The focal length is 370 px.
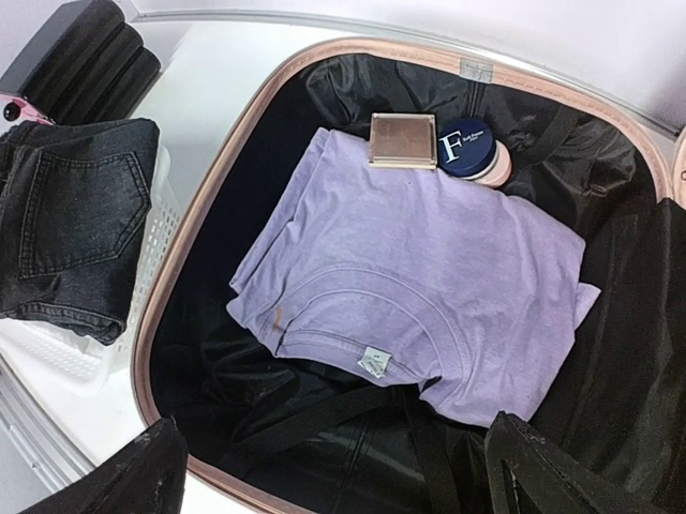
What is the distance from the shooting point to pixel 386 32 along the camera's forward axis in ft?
1.567

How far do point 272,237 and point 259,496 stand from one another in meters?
0.233

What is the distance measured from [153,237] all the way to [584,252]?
16.80 inches

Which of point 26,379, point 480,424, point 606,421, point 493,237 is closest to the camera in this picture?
point 606,421

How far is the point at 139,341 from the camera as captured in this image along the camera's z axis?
0.864 feet

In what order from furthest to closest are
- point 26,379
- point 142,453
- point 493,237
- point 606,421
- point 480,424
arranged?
point 26,379 > point 493,237 > point 480,424 > point 606,421 > point 142,453

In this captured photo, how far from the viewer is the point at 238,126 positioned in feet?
1.022

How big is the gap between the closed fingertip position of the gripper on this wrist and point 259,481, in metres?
0.196

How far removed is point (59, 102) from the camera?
383mm

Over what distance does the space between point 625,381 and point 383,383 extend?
203 millimetres

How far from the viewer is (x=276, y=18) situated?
52.6 centimetres

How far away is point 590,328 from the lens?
0.268 m

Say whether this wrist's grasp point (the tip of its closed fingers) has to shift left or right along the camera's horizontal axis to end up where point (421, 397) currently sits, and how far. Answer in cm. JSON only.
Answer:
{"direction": "right", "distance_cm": 7.3}

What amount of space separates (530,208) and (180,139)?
17.61 inches

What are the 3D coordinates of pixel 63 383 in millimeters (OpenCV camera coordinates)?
(-262, 121, 276)

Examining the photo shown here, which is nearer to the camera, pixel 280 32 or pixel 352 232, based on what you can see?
pixel 352 232

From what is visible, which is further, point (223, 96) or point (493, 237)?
point (223, 96)

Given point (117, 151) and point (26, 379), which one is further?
point (26, 379)

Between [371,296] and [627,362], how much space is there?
0.229m

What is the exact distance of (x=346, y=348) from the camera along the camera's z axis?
1.031ft

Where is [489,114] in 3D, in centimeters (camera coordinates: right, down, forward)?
(15.4, -14.4, 32.8)

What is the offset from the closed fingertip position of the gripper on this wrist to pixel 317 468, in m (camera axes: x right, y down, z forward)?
(-0.015, 0.119, 0.172)

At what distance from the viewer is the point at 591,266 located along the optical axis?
294 millimetres

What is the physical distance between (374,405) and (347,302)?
3.70 inches

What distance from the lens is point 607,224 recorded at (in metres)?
0.294

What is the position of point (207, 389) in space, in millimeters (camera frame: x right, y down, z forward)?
(-120, 123, 318)

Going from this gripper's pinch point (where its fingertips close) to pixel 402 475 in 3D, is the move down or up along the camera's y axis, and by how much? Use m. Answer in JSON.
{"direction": "down", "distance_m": 0.128}
